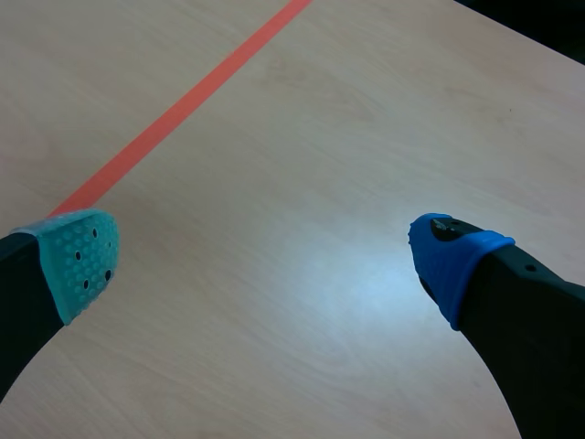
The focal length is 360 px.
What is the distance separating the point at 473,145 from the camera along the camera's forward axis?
0.393 meters

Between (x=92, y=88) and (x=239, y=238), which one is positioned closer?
(x=239, y=238)

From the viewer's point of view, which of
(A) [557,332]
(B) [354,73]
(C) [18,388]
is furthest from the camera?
(B) [354,73]

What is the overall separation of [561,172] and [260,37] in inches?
14.85

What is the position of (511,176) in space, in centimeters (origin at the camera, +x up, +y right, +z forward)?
(4.5, 23.0, 38.3)

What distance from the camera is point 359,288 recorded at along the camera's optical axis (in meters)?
0.303

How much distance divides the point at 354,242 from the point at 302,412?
0.143 metres

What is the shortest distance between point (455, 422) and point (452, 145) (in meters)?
0.268

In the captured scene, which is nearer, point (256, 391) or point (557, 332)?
point (557, 332)

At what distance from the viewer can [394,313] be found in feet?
0.978

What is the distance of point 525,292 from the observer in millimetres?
72

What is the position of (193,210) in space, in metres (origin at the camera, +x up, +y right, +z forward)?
(0.006, -0.091, 0.311)

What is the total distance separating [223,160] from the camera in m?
0.337

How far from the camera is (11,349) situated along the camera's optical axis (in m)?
0.075

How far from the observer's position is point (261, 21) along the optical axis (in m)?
0.431

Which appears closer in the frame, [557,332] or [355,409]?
[557,332]

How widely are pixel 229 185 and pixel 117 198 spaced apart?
3.79 inches

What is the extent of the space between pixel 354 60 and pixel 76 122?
30.6 centimetres

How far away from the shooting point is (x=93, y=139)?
1.073 ft

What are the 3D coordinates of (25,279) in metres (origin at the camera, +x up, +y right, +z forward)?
(-0.013, -0.059, 0.076)

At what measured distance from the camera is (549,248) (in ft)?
1.147

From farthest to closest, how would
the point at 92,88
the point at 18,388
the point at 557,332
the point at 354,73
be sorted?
the point at 354,73 > the point at 92,88 > the point at 18,388 > the point at 557,332

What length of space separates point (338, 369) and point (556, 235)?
265 mm
